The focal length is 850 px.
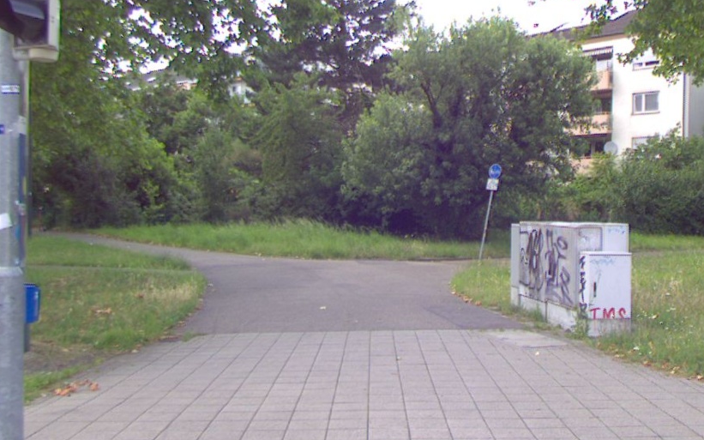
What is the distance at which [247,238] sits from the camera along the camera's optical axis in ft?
91.9

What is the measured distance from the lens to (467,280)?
17318 millimetres

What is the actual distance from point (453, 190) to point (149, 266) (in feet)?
39.4

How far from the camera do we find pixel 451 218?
3318cm

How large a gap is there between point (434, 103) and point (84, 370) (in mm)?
22753

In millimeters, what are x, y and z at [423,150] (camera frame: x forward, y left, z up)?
(30604, -2604, 2416)

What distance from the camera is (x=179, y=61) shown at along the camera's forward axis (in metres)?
15.1

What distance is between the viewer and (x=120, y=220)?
138 feet

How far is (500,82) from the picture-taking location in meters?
32.2

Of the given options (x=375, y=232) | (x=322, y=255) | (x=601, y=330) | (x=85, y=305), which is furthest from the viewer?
(x=375, y=232)

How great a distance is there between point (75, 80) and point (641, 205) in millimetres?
26955

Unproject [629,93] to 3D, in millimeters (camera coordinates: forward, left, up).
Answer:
(53138, -17758, 7742)

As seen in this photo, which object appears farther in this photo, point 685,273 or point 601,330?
point 685,273

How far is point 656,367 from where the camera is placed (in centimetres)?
839

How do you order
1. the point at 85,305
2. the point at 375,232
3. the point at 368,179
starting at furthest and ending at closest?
1. the point at 368,179
2. the point at 375,232
3. the point at 85,305

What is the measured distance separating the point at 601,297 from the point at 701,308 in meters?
1.89

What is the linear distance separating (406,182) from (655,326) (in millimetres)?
20690

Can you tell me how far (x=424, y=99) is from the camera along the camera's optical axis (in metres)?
29.6

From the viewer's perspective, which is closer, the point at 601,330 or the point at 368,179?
the point at 601,330

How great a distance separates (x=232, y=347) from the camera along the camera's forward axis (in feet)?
34.0

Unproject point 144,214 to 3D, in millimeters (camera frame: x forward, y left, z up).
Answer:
(41697, 9861, 216)

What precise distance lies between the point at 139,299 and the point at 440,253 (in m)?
13.6

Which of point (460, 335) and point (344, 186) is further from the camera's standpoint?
point (344, 186)
